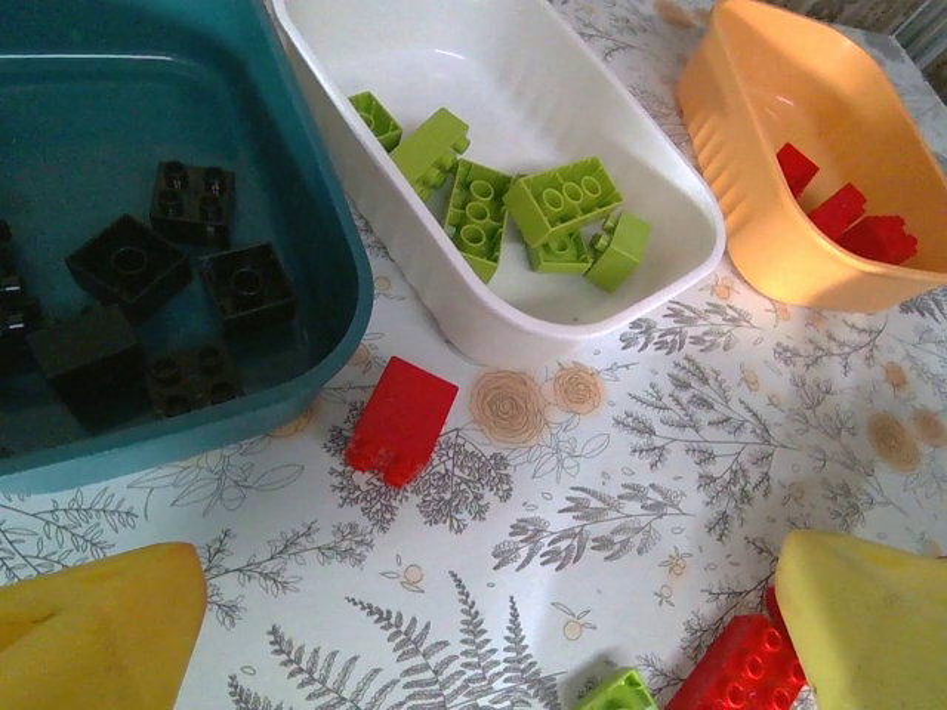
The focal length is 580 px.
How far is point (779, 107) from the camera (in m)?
0.493
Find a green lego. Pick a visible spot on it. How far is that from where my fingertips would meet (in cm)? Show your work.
Where the fingertips would meet: at (489, 566), depth ~ 9.4 cm
Green lego: at (551, 203), depth ~ 30.9 cm
Ahead = object depth - fingertip depth = 30.9 - 9.4 = 21.5 cm
Right of the fingertips ~ 3.7 cm
Down from the fingertips ~ -11.6 cm
Distance = sqrt(ahead**2 + right**2 + down**2) = sqrt(21.5**2 + 3.7**2 + (-11.6)**2) = 24.7 cm
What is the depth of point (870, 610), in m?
0.073
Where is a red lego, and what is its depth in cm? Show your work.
Pixel: (403, 420)
Edges: (378, 471), (427, 372)
Apparent span = sqrt((427 - 378)**2 + (471 - 372)**2) = 110 px
Real span ~ 4.6 cm
Depth = focal length * real span / apparent span = 580 * 4.6 / 110 = 24.3 cm
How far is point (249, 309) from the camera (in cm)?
24.4
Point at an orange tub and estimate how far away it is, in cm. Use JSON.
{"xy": [771, 80], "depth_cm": 48.2}
